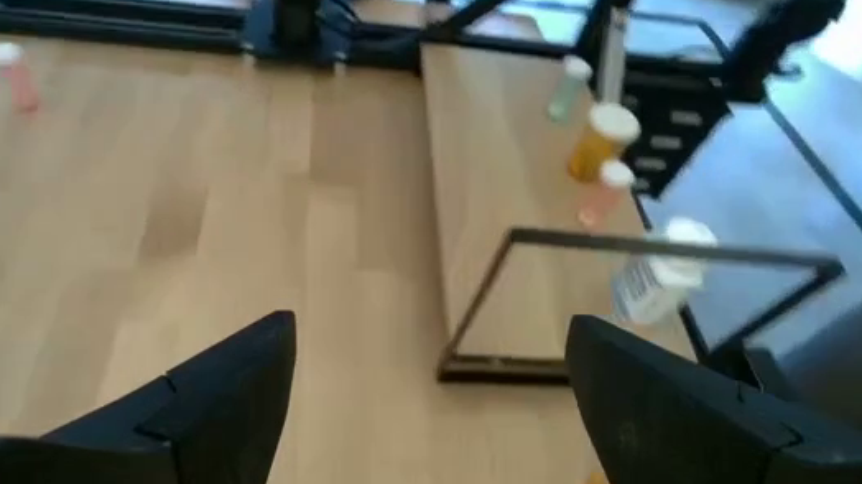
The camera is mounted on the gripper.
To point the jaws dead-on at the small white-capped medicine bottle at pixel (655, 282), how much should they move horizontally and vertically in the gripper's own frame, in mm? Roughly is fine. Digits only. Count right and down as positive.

[185, 99]

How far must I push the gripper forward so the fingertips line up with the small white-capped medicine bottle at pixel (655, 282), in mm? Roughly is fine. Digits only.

256

